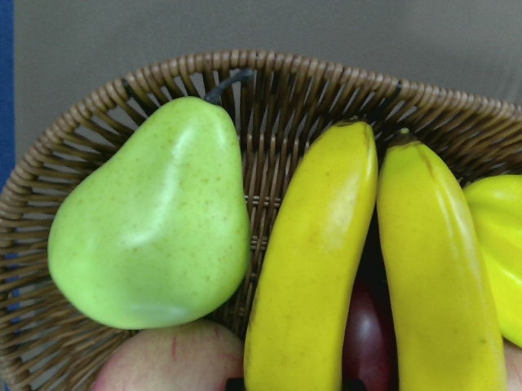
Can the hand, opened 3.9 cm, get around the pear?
no

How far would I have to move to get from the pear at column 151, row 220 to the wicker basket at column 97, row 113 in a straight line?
5 cm

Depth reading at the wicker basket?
14 cm

